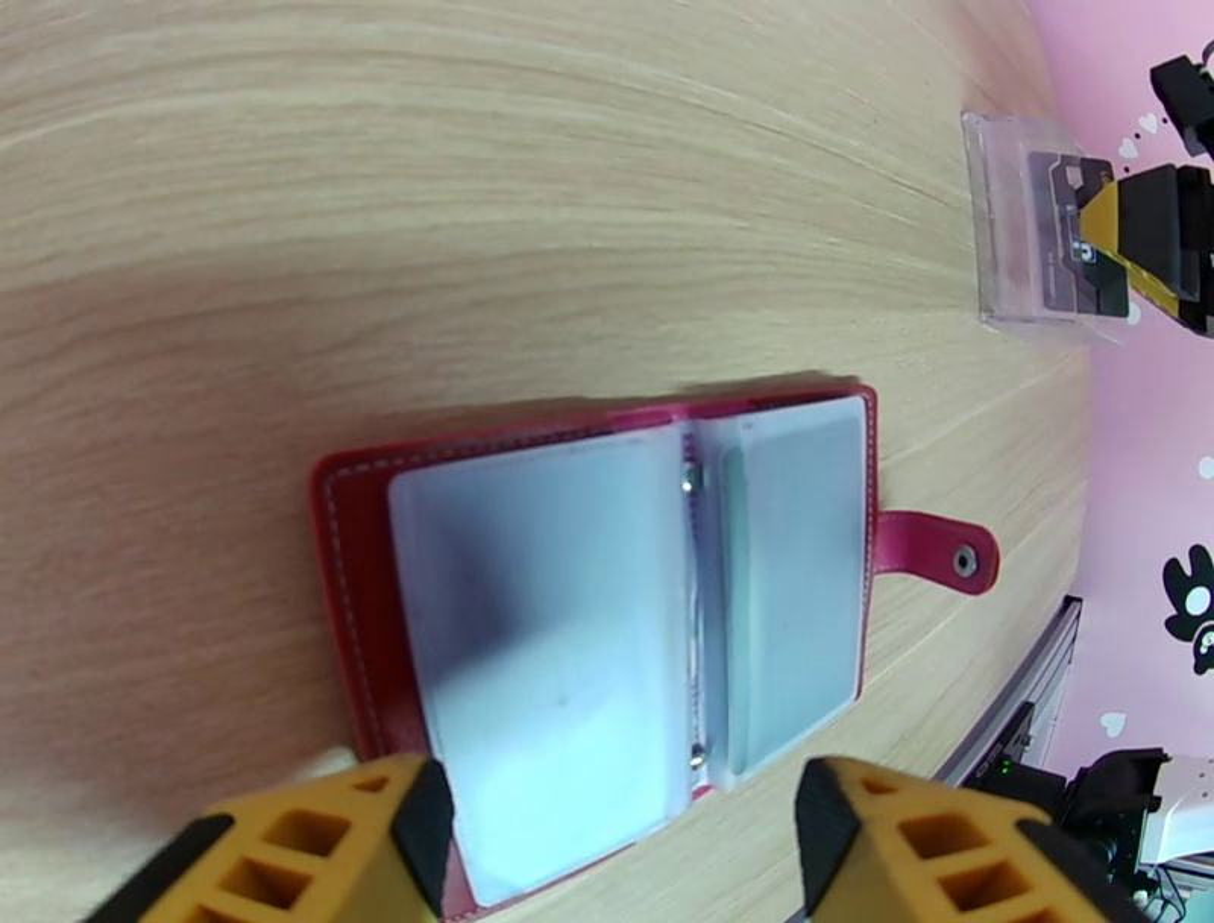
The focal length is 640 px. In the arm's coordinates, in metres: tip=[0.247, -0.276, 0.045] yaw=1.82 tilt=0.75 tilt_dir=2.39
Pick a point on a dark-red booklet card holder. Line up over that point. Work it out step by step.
Dark-red booklet card holder: at (342, 501)
Going straight down, the gripper lands at: (533, 724)
Error right in the image: about -0.031 m
Error up in the image: about 0.044 m
Image right, in the arm's axes = (cos(yaw), sin(yaw)) = (cos(1.82), sin(1.82)) = (-0.247, 0.969)
Image up, in the arm's axes = (-sin(yaw), cos(yaw)) = (-0.969, -0.247)
Move = error right * image right + error up * image up = -0.031 * (-0.247, 0.969) + 0.044 * (-0.969, -0.247) = (-0.035, -0.041) m
Target = tip + move = (0.247, -0.276) + (-0.035, -0.041) = (0.212, -0.317) m
Distance to move = sqrt((-0.035)^2 + (-0.041)^2) = 0.054 m
Already lined up (within 0.02 m)? 0.054 >= 0.02, so no
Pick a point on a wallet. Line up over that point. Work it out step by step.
Wallet: at (607, 594)
Going straight down, the gripper lands at: (533, 724)
Error right in the image: about 0.016 m
Error up in the image: about 0.023 m
Image right, in the arm's axes = (cos(yaw), sin(yaw)) = (cos(1.82), sin(1.82)) = (-0.247, 0.969)
Image up, in the arm's axes = (-sin(yaw), cos(yaw)) = (-0.969, -0.247)
Move = error right * image right + error up * image up = 0.016 * (-0.247, 0.969) + 0.023 * (-0.969, -0.247) = (-0.026, 0.010) m
Target = tip + move = (0.247, -0.276) + (-0.026, 0.010) = (0.221, -0.266) m
Distance to move = sqrt((-0.026)^2 + 0.010^2) = 0.028 m
Already lined up (within 0.02 m)? 0.028 >= 0.02, so no
